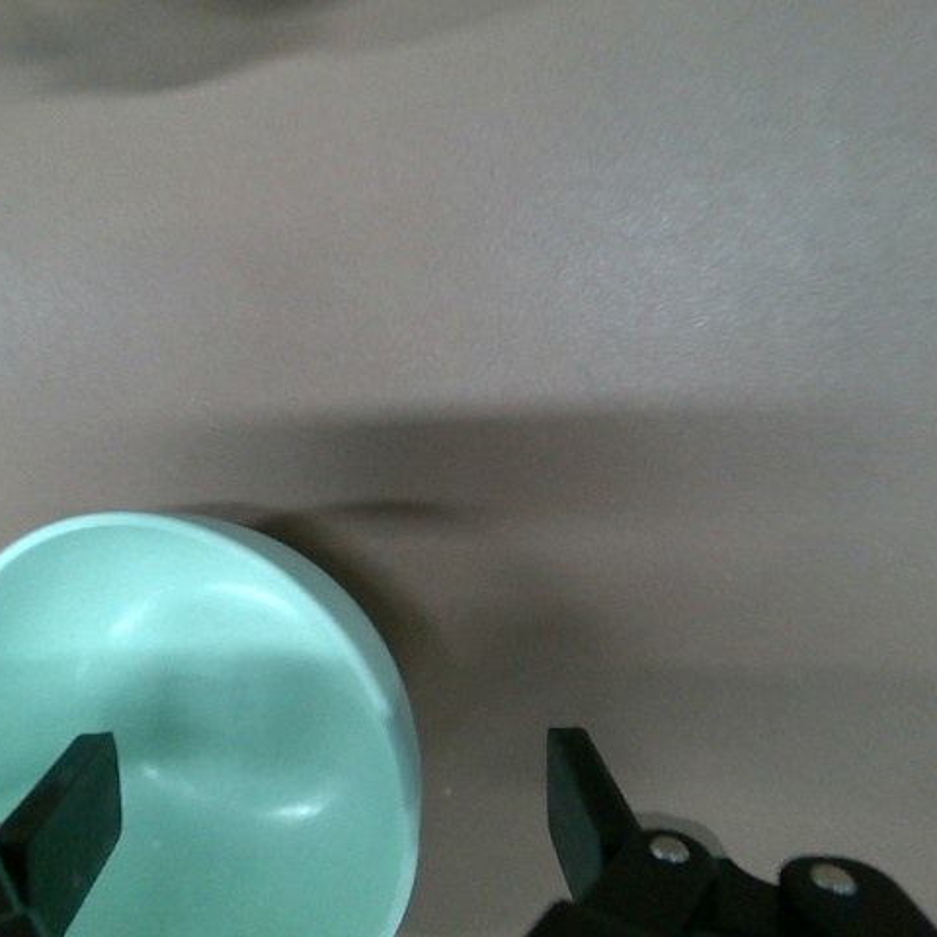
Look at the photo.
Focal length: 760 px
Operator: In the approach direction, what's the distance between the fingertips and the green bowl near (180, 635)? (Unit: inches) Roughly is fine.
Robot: 3 inches
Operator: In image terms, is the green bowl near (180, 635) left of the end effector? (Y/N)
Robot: Y
